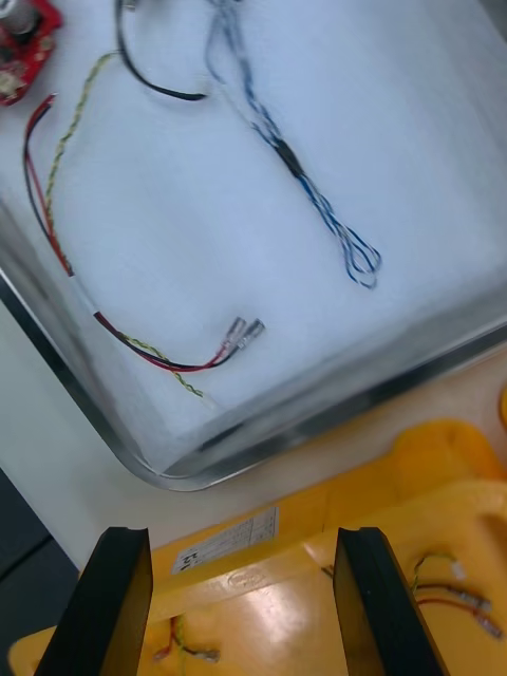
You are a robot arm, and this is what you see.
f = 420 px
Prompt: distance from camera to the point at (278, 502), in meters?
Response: approximately 0.250 meters

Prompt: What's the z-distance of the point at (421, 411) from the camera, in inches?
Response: approximately 8.6 inches

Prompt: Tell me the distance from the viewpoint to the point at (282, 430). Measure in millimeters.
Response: approximately 204 millimeters

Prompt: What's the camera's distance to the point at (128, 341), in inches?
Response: approximately 9.1 inches

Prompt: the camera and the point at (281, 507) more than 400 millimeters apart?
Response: no

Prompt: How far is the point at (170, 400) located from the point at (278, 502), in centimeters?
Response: approximately 9.0 centimeters

